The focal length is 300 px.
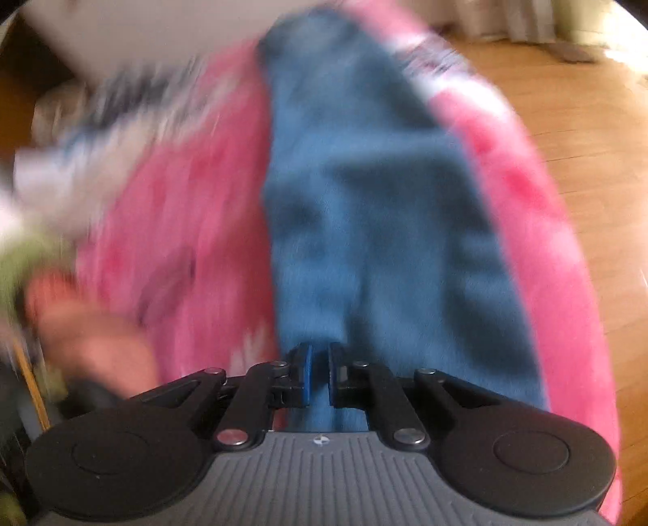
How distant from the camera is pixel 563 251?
0.458ft

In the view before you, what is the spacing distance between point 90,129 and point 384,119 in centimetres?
69.6

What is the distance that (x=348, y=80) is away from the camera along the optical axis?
0.848 ft

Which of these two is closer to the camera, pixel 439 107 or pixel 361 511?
pixel 361 511

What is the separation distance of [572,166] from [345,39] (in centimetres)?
78.7

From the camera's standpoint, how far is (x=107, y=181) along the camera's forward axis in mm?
485

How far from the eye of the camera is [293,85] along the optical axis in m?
0.300

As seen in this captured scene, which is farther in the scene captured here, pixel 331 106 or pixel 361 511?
pixel 331 106

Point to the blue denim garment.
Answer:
[365, 194]

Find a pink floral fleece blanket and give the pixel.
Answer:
(182, 227)

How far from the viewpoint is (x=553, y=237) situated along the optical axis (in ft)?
0.473

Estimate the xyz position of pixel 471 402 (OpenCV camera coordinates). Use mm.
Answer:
(40, 34, 70)

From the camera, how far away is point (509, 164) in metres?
0.170

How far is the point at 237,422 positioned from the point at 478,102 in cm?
28.5

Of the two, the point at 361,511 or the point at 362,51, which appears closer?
the point at 361,511

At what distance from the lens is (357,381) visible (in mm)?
96

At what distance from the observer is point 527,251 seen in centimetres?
14.6

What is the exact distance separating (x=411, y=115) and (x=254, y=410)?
22.7 cm

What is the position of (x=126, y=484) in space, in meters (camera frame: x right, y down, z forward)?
(-0.037, 0.038, 0.037)
